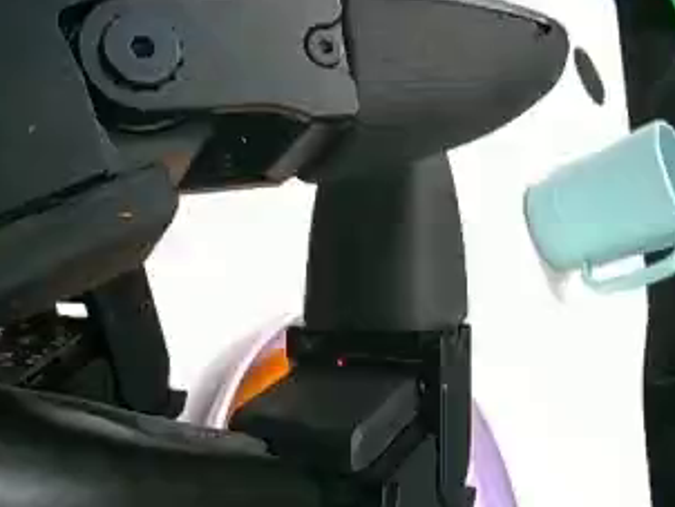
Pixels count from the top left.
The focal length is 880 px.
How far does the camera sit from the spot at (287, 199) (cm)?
Somewhere near 36.9 cm.
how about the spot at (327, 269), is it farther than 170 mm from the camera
no
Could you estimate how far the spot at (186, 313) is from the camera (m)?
0.300 m or so.
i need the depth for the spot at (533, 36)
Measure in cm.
About 9.6 cm.
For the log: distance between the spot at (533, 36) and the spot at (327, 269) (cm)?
Looks like 3.6 cm.
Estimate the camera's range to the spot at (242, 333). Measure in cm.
I'd estimate 31.4 cm.
